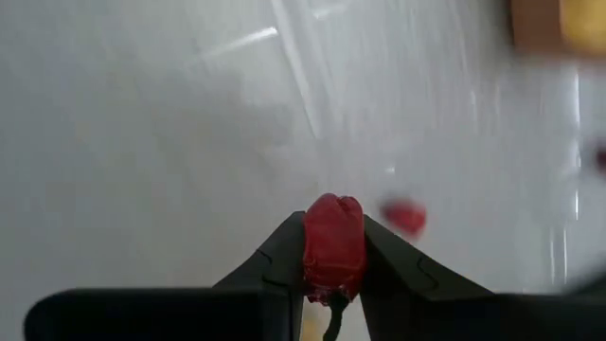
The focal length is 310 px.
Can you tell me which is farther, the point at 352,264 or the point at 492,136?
the point at 492,136

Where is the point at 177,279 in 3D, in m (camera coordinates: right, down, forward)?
(-0.102, 0.087, 0.244)

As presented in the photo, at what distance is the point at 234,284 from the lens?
0.192 feet

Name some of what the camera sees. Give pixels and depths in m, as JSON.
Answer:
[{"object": "red berry", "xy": [333, 244], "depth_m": 0.078}]

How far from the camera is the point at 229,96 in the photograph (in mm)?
221

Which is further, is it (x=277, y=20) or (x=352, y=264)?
(x=277, y=20)

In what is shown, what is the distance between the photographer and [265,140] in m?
0.235

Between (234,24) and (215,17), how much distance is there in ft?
0.042

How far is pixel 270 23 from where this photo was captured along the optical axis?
215 millimetres

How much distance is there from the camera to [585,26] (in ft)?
0.736

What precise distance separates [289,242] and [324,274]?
0.012m

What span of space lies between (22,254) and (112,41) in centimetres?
15.8

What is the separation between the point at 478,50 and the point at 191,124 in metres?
0.247

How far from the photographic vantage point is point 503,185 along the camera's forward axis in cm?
31.0

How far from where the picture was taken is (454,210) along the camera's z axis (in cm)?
30.1

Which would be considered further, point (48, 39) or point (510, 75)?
point (510, 75)

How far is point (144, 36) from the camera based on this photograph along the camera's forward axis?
0.647 feet

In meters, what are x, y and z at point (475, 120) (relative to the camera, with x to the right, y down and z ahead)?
(0.157, -0.047, 0.282)
